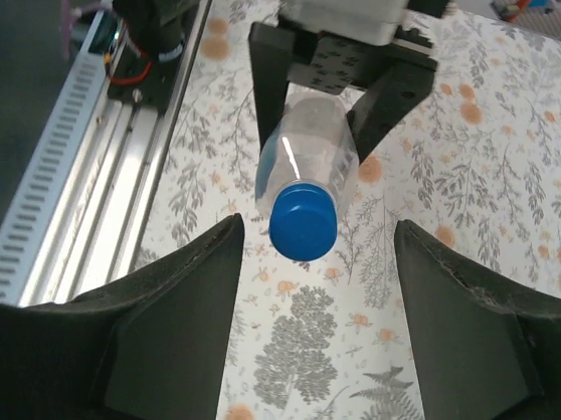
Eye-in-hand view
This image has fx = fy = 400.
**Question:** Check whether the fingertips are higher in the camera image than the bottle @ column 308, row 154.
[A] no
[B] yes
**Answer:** A

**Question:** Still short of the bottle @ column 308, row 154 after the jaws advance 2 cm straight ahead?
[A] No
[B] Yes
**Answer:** B

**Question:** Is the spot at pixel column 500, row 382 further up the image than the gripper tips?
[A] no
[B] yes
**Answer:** A

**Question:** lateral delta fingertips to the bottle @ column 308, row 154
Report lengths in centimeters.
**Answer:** 0.7 cm left.

